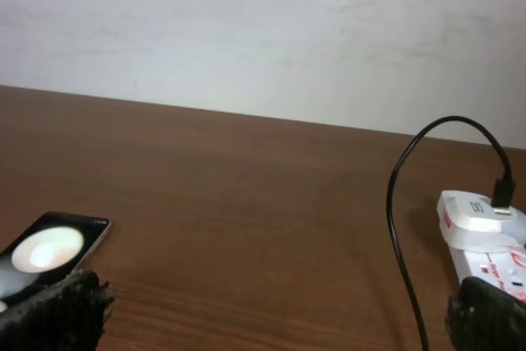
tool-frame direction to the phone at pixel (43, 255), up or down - down
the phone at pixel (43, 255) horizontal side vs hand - left
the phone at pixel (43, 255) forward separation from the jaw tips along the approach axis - 18 cm
